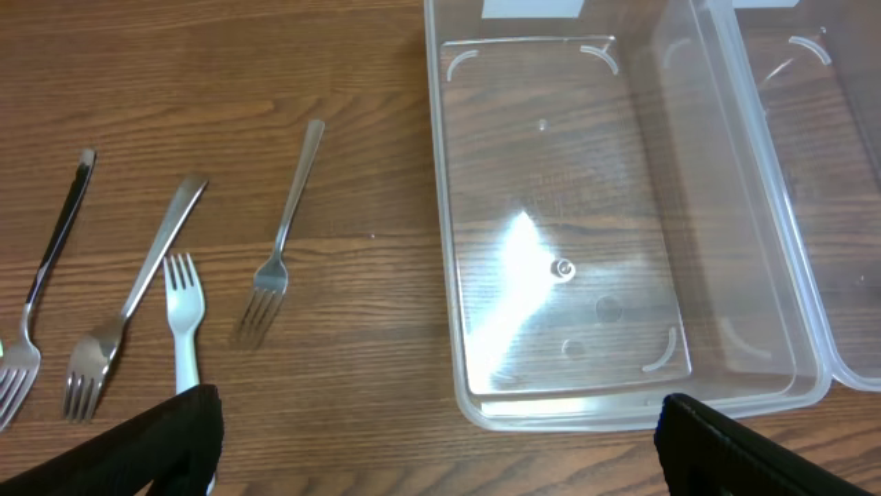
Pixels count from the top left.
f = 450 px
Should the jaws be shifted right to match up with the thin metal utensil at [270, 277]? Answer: no
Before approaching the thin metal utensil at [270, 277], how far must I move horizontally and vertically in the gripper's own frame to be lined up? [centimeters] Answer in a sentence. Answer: To center the thin metal utensil at [270, 277] on the tool axis, the gripper moves 12.2 cm to the left and 8.7 cm down.
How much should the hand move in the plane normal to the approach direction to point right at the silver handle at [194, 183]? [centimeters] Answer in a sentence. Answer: The sideways and vertical offset from the gripper's axis to the silver handle at [194, 183] is 18.7 cm to the left and 3.2 cm down.
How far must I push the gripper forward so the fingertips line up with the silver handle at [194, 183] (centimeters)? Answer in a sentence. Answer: Counting only the direction the gripper points, the silver handle at [194, 183] is ahead of the jaw tips by 25.4 cm.
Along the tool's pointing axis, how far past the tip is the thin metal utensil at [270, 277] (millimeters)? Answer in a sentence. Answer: The axial distance from the jaws to the thin metal utensil at [270, 277] is 207 mm.
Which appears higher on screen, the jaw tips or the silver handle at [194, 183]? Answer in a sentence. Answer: In the image, the silver handle at [194, 183] appears higher than the jaw tips.
